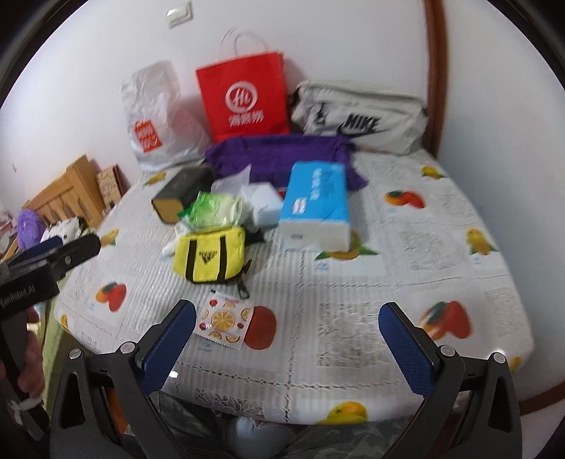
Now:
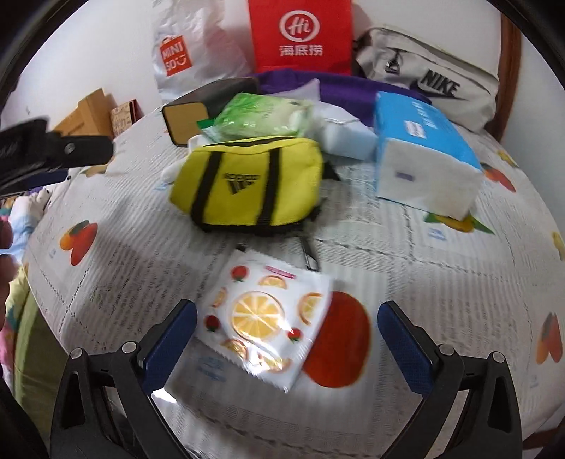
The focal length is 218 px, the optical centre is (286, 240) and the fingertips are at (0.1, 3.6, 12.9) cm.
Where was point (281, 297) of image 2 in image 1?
[233, 311]
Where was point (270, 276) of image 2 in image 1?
[227, 302]
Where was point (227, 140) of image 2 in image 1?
[197, 229]
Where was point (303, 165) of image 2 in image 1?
[235, 246]
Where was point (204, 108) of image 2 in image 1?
[180, 202]
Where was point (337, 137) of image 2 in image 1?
[259, 217]
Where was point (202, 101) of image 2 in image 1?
[178, 197]
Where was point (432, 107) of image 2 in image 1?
[333, 167]
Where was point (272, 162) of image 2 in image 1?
[222, 243]
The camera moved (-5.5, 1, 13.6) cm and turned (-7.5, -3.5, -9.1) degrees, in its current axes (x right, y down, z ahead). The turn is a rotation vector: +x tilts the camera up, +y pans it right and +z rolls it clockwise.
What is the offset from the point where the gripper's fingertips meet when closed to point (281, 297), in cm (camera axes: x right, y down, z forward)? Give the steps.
In image 1: (233, 311)
Lens distortion: too large to triangulate
Depth by eye ~ 11.7 cm
Right of the camera = (x - centre x) * depth / focal length = (281 - 286) * 11.7 / 218 = -0.3 cm
Down from the camera = (y - centre y) * depth / focal length = (297 - 240) * 11.7 / 218 = 3.1 cm
Offset = (right, down, depth) - fingertips = (-0.3, 3.1, 11.7) - (0.1, 3.6, 12.9) = (-0.4, -0.5, -1.2) cm
Between the fingers? yes
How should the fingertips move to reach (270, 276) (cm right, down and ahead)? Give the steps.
In image 1: (227, 302)
Lens distortion: too large to triangulate
Depth by eye ~ 12.5 cm
Right of the camera = (x - centre x) * depth / focal length = (270 - 286) * 12.5 / 218 = -0.9 cm
Down from the camera = (y - centre y) * depth / focal length = (276 - 240) * 12.5 / 218 = 2.1 cm
Offset = (right, down, depth) - fingertips = (-0.9, 2.1, 12.5) - (0.1, 3.6, 12.9) = (-1.0, -1.5, -0.4) cm
Between the fingers? maybe
